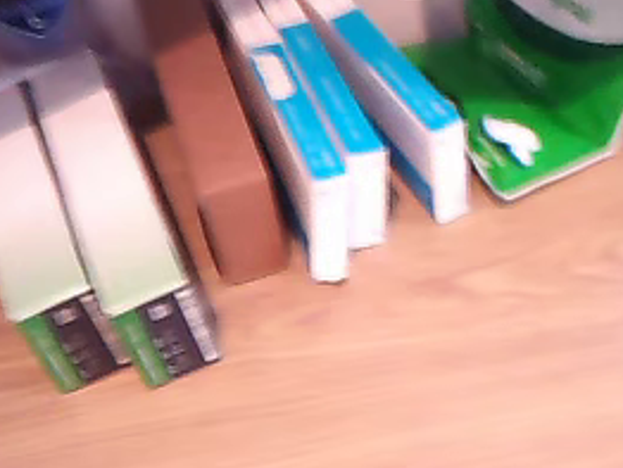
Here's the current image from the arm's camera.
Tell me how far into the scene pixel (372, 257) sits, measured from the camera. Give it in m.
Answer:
0.498 metres
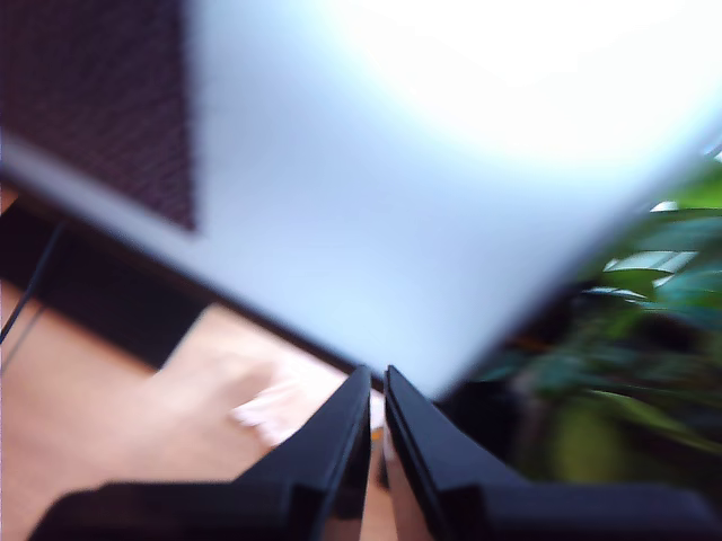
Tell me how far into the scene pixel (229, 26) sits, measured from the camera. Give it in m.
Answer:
0.156 metres
